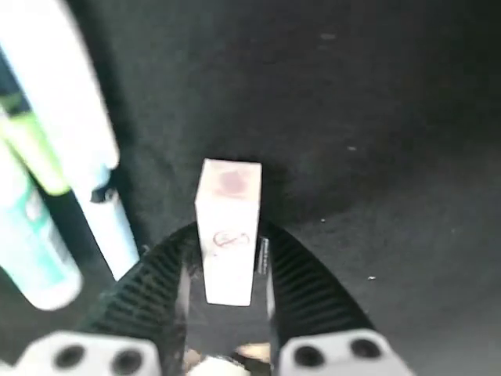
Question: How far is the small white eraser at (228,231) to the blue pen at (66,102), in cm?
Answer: approx. 5.5cm

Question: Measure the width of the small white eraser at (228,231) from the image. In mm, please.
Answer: approx. 18mm

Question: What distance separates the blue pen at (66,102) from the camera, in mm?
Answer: approx. 83mm

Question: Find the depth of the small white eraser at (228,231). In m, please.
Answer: approx. 0.108m

